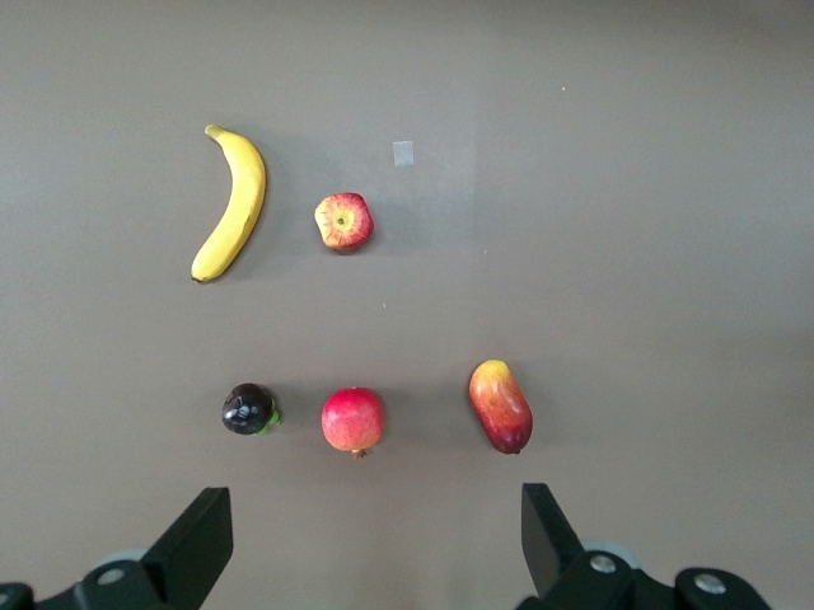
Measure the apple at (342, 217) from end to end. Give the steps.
Physical size ≈ 6.6 cm
Endpoints: (334, 195), (354, 248)
Size in the image = √((354 - 334)² + (248 - 195)²) = 57 px
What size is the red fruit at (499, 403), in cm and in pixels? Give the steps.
Physical size ≈ 11.1 cm
Endpoints: (479, 364), (521, 447)
Size in the image = √((521 - 479)² + (447 - 364)²) = 93 px
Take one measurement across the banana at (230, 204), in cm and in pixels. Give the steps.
Physical size ≈ 16.6 cm
Endpoints: (224, 271), (237, 134)
Size in the image = √((237 - 224)² + (271 - 134)²) = 138 px
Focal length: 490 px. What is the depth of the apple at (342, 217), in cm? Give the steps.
Depth = focal length · physical size / size in the image = 490 · 6.6 / 57 = 56.7 cm
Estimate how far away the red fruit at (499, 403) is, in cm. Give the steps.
Depth = focal length · physical size / size in the image = 490 · 11.1 / 93 = 58.5 cm
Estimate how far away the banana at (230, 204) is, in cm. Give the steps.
Depth = focal length · physical size / size in the image = 490 · 16.6 / 138 = 58.9 cm
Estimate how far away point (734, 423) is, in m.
0.663
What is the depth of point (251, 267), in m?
0.625
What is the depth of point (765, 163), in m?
0.624
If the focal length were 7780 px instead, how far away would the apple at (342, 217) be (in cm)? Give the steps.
Depth = focal length · physical size / size in the image = 7780 · 6.6 / 57 = 900.8 cm
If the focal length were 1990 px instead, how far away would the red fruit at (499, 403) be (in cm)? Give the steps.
Depth = focal length · physical size / size in the image = 1990 · 11.1 / 93 = 237.5 cm
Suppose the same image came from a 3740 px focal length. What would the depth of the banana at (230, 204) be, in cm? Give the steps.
Depth = focal length · physical size / size in the image = 3740 · 16.6 / 138 = 449.9 cm
